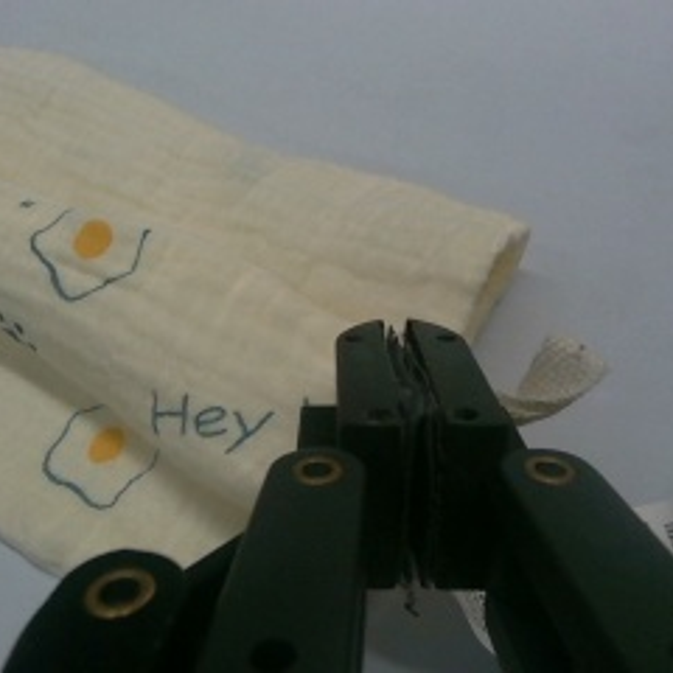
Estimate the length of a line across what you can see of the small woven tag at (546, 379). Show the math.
Actual size ~ 1.3 cm
Edges: (530, 363), (570, 403)
Apparent size = sqrt((570 - 530)**2 + (403 - 363)**2) = 57 px
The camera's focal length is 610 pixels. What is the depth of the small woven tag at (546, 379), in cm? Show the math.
Depth = focal length * actual size / apparent size = 610 * 1.3 / 57 = 13.9 cm
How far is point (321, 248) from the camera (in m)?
0.17
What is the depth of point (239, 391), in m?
0.13
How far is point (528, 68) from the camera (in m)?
0.23
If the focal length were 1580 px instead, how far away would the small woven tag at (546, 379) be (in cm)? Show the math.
Depth = focal length * actual size / apparent size = 1580 * 1.3 / 57 = 36.0 cm
